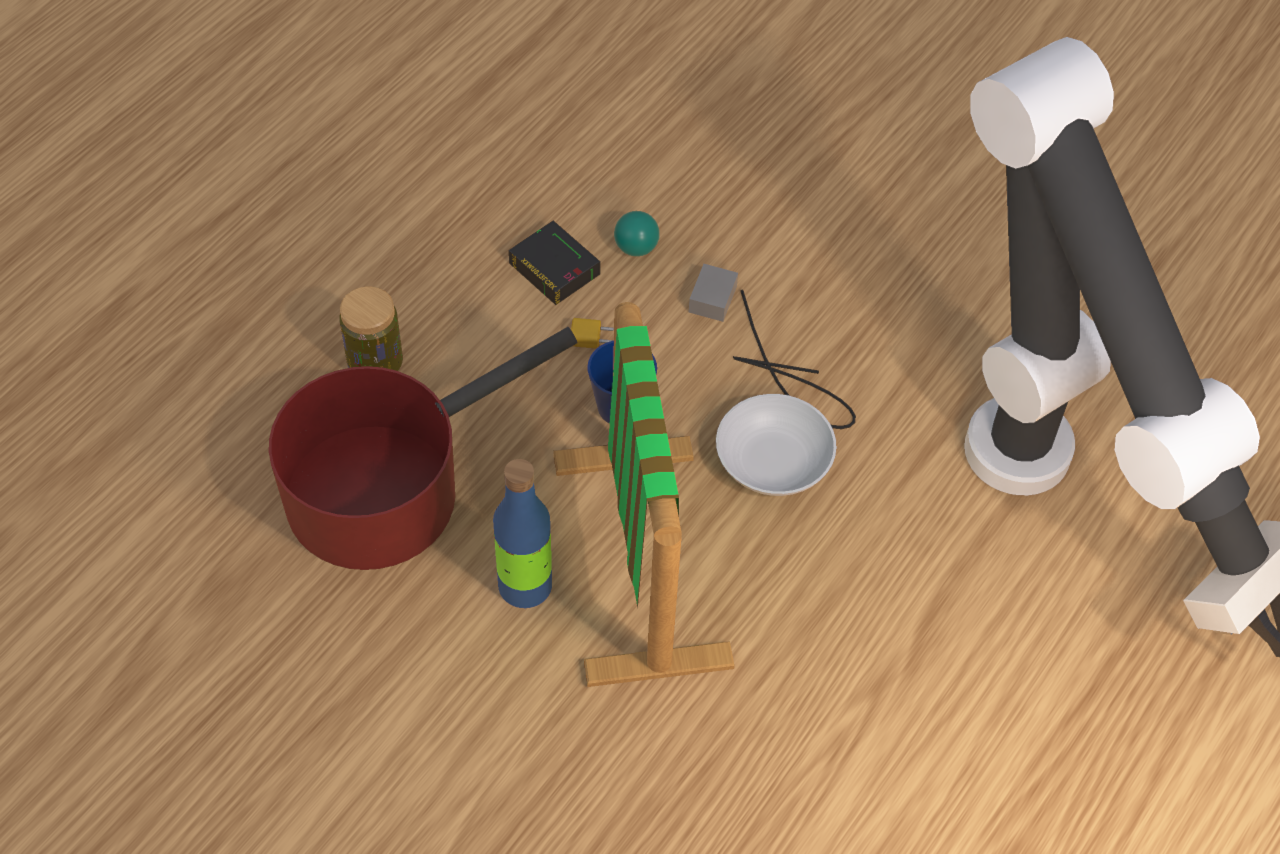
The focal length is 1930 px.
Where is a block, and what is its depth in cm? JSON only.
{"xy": [713, 292], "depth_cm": 235.0}
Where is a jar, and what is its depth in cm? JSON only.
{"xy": [370, 329], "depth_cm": 220.9}
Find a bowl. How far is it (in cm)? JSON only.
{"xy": [776, 444], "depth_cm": 225.3}
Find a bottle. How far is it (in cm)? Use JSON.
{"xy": [522, 540], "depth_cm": 201.1}
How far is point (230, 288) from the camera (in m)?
2.37
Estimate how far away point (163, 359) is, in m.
2.31
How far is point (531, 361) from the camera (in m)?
2.15
